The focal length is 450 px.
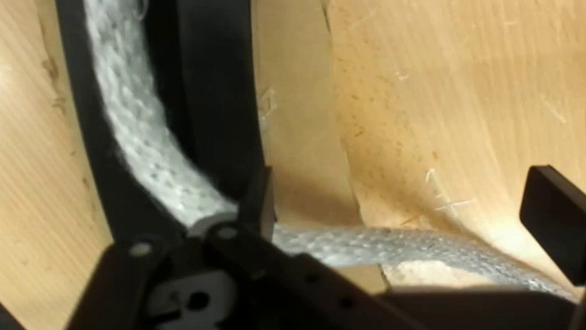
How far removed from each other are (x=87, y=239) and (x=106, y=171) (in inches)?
4.15

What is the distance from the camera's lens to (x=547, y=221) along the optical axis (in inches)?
5.62

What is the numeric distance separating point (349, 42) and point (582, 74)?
5.70 inches

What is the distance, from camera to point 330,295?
0.278 feet

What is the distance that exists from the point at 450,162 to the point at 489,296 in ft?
0.615

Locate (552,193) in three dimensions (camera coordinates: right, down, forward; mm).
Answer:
(83, 9, 140)

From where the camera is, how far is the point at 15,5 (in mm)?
222

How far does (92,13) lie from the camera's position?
14.6 centimetres

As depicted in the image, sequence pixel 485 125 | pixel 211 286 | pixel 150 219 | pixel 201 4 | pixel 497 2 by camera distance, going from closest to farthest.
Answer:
pixel 211 286, pixel 201 4, pixel 150 219, pixel 497 2, pixel 485 125

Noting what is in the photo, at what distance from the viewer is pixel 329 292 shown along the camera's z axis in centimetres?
8.6

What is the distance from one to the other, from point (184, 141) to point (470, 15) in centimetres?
17.0

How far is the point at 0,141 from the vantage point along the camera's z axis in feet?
0.789

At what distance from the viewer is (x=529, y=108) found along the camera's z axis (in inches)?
10.35

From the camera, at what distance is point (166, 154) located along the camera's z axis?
0.559ft

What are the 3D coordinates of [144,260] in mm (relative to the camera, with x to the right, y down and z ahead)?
(-33, 21, 105)

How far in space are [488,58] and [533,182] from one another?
0.401 ft

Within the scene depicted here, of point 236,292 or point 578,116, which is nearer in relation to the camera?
point 236,292

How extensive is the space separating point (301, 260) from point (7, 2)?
0.207 m

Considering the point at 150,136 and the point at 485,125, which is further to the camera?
the point at 485,125

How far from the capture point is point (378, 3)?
236 millimetres

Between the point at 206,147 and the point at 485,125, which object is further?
the point at 485,125

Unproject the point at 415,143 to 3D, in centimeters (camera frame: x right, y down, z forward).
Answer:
(7.2, -1.3, 26.3)

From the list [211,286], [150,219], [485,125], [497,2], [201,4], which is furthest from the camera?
[485,125]
